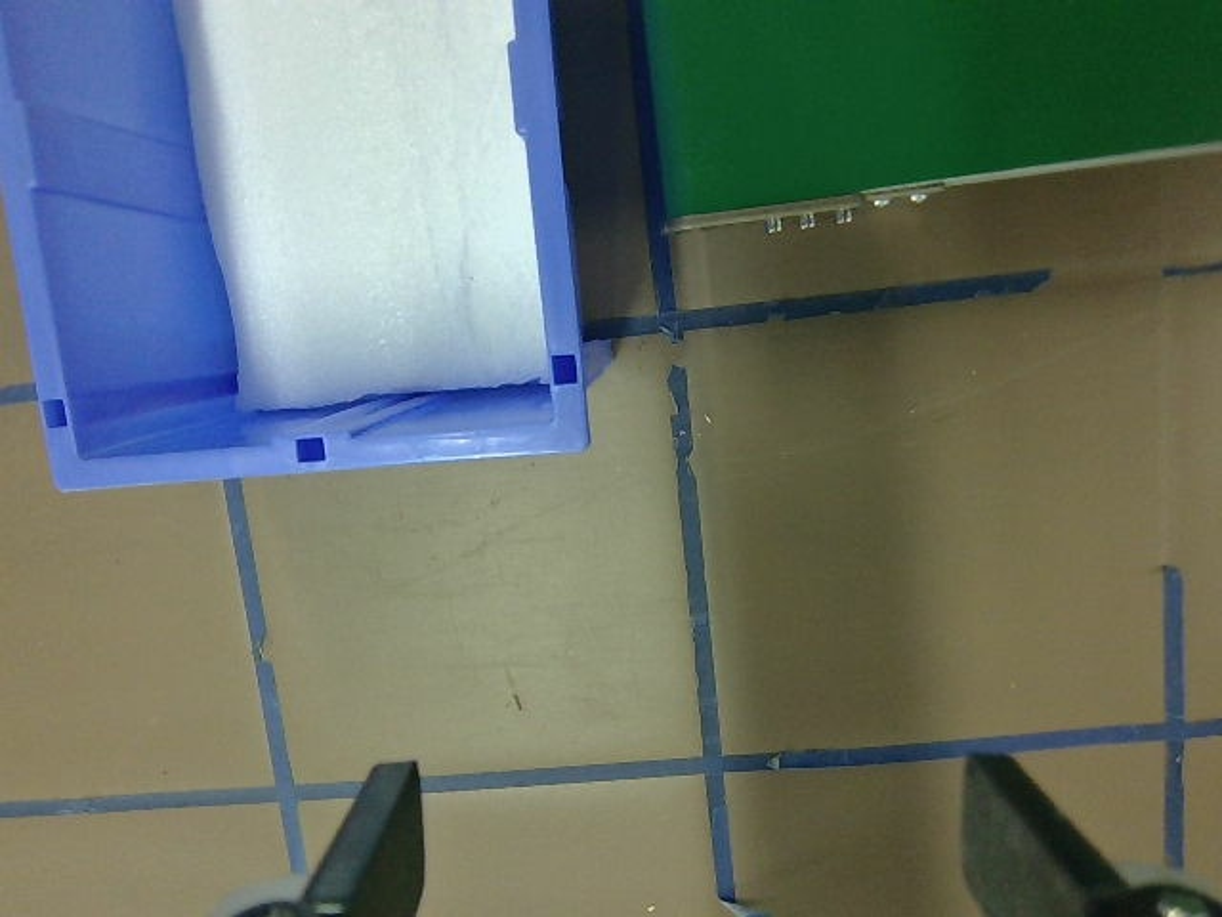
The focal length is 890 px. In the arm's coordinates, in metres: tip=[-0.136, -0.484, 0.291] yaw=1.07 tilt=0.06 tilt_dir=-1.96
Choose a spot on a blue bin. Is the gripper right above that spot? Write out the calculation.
Blue bin: at (128, 323)
Going straight down, the gripper lands at: (678, 503)
Error right in the image ≈ -0.223 m
Error up in the image ≈ 0.093 m
Image right, in the arm's axes = (cos(yaw), sin(yaw)) = (cos(1.07), sin(1.07)) = (0.480, 0.877)
Image up, in the arm's axes = (-sin(yaw), cos(yaw)) = (-0.877, 0.480)
Move = error right * image right + error up * image up = -0.223 * (0.480, 0.877) + 0.093 * (-0.877, 0.480) = (-0.189, -0.151) m
Goal = tip + move = (-0.136, -0.484) + (-0.189, -0.151) = (-0.325, -0.635) m
Distance to move = sqrt((-0.189)^2 + (-0.151)^2) = 0.242 m
Lined up (within 0.02 m)? 0.242 >= 0.02, so no
